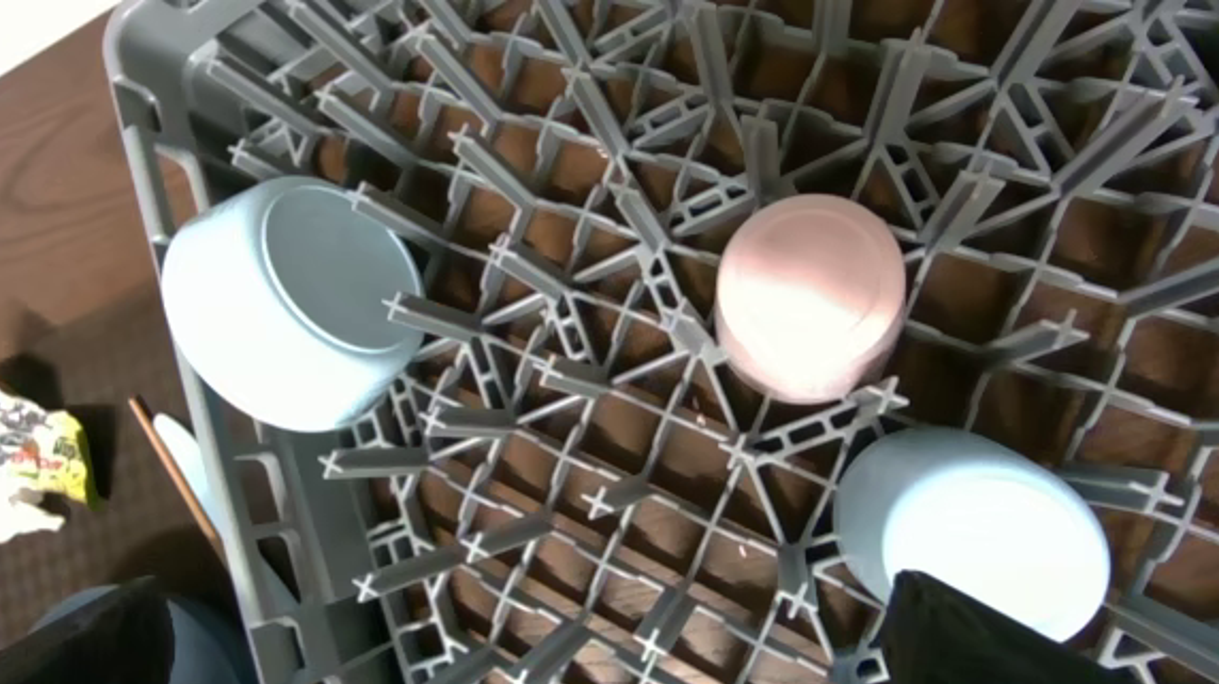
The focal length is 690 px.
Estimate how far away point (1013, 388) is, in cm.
28.7
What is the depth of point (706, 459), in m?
0.326
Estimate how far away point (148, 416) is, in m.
0.449
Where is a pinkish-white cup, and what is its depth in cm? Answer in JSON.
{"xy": [810, 267], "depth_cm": 21.9}
